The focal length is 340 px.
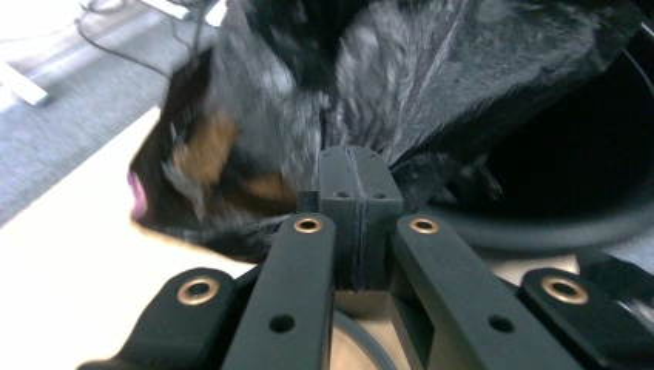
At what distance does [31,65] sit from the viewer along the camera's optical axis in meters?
1.437

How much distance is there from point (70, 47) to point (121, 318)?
1710mm

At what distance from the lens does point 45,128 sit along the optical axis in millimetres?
1256

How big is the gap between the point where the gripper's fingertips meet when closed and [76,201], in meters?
0.434

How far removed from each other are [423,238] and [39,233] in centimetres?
47.0

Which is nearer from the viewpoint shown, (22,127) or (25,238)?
(25,238)

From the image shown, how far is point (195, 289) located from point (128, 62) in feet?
5.807

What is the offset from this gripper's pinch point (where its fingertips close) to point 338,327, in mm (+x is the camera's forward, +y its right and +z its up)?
(237, 7, -152)

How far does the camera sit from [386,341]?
340mm

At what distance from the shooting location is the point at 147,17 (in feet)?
5.554

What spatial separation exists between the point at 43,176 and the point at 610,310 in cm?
149.3

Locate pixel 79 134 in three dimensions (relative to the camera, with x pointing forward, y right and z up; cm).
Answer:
(125.2, -93.4, 19.0)

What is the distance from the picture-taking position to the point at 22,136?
1.229m

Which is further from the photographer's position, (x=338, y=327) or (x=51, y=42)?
(x=51, y=42)

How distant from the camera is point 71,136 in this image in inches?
48.97

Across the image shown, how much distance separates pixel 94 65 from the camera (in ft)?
4.825

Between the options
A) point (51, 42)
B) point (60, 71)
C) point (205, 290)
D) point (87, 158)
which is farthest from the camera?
point (51, 42)

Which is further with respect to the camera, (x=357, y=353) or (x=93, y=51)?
(x=93, y=51)

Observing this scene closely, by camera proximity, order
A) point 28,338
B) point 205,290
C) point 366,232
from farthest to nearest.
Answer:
point 28,338 > point 366,232 > point 205,290

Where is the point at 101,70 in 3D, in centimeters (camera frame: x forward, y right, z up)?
(145.7, -99.2, 50.5)

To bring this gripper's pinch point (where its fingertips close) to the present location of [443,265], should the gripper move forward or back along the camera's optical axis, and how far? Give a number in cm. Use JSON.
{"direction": "back", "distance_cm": 4.2}

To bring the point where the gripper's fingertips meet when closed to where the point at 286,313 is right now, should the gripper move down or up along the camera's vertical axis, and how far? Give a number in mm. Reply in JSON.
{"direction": "down", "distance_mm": 26}

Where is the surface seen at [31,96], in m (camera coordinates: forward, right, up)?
(1.301, -1.157, 0.348)

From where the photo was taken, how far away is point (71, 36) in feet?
5.135

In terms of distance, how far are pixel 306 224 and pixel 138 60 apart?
1.753m

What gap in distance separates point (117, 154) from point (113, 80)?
1.232 m

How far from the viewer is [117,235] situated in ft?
1.271
